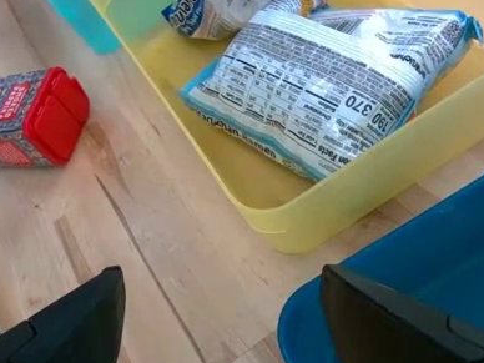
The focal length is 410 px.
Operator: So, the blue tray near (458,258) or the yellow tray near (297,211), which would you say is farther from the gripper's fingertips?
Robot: The blue tray.
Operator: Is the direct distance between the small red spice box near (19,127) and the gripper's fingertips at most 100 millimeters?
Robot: No.
